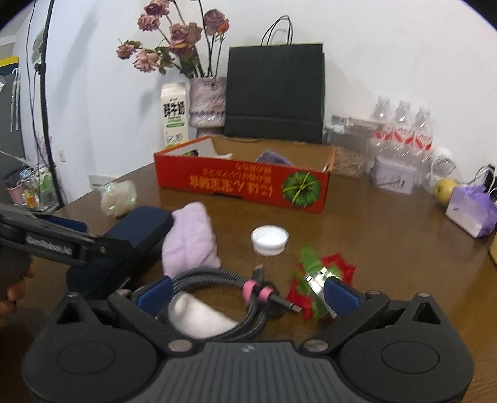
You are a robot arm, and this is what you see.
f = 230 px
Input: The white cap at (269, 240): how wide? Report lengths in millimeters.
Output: 41 mm
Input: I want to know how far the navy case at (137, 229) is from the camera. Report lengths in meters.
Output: 0.224 m
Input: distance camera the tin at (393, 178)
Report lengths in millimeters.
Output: 447 mm
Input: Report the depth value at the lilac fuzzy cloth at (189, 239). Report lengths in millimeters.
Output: 220 mm
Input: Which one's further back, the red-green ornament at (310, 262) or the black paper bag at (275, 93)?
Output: the black paper bag
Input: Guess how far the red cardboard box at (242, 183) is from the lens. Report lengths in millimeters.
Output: 366 mm
